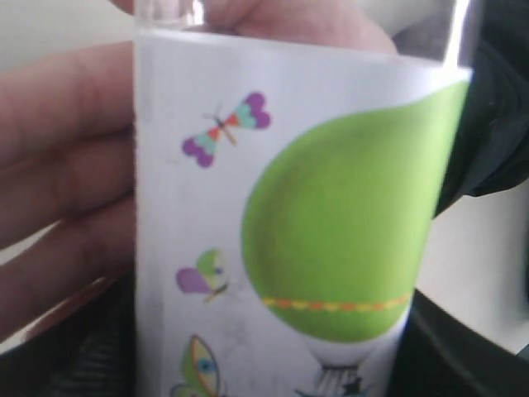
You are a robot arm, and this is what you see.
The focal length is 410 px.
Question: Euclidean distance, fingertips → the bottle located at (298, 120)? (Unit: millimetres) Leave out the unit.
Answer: 65

